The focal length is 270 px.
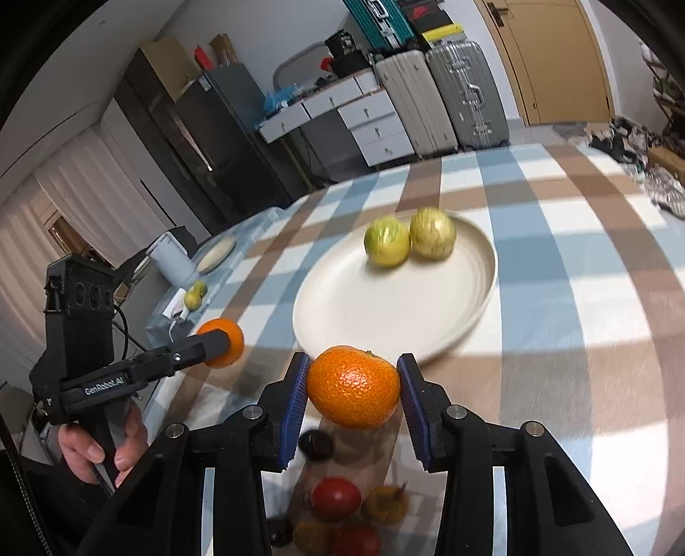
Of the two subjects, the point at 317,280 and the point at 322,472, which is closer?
the point at 322,472

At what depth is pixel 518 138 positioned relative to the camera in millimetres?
1518

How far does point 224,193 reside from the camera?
8.290 ft

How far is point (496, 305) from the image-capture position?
0.196 metres

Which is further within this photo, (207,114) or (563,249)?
(207,114)

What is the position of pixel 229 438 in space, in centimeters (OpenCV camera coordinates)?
(-3.2, 4.4, 6.0)

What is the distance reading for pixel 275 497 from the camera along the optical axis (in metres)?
0.157

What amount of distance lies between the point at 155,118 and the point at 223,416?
3.222 metres

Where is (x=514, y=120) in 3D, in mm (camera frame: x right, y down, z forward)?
(1438, -1389, 1658)

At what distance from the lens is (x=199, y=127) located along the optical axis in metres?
1.951

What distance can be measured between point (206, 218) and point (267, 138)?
148.6 centimetres

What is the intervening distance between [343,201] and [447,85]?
1.445 metres

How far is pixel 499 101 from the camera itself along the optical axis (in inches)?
47.21

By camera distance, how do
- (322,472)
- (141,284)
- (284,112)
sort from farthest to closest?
(284,112) → (141,284) → (322,472)

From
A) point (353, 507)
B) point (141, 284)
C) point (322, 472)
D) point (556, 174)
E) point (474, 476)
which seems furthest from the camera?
point (141, 284)

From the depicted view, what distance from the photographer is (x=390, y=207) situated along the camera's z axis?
409mm

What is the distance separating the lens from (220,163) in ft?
7.316

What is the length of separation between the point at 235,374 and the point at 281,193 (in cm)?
221.1

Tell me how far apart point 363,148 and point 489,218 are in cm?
179.8

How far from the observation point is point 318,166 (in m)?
2.306

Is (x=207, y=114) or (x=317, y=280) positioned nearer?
(x=317, y=280)

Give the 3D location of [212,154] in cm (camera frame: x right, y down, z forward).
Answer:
(-124.5, -119.9, 217.1)

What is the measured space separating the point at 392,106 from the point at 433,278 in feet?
5.689
